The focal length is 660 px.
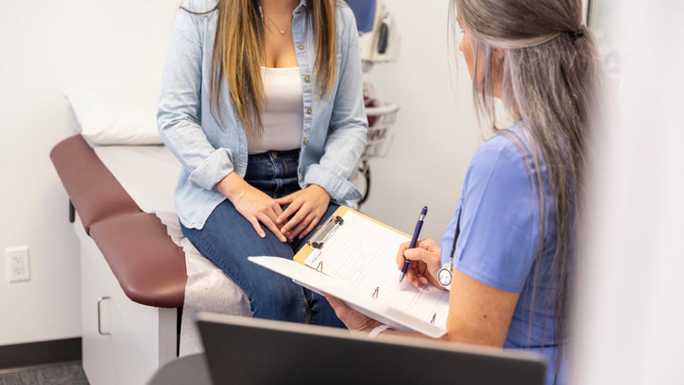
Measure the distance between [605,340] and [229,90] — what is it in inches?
42.8

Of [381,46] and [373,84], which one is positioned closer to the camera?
[381,46]

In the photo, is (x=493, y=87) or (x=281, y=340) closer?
(x=281, y=340)

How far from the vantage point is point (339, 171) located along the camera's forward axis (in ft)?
4.68

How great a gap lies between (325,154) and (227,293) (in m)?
0.40

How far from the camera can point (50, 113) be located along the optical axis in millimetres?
1994

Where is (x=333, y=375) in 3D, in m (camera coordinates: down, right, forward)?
(0.15, -0.01, 0.55)

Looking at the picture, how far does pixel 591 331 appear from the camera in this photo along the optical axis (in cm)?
33

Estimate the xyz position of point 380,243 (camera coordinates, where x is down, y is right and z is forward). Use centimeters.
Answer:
(9, 7, 114)

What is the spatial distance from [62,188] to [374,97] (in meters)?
1.12

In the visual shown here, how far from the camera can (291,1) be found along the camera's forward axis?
56.0 inches

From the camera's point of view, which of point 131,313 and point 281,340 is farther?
point 131,313

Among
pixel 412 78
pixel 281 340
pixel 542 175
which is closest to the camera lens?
pixel 281 340

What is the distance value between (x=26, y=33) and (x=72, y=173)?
0.49 m

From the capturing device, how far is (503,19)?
0.77 m

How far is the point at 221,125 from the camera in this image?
1354 mm

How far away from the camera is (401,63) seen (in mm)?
2529

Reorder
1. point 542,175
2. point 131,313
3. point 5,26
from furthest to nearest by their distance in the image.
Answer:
point 5,26
point 131,313
point 542,175

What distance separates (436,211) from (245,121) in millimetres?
1318

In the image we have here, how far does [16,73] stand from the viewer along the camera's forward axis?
1.92 m

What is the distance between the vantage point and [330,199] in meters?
1.42

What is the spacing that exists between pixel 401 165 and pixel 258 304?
1.54 metres

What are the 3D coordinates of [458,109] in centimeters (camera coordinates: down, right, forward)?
(-29, 41, 234)
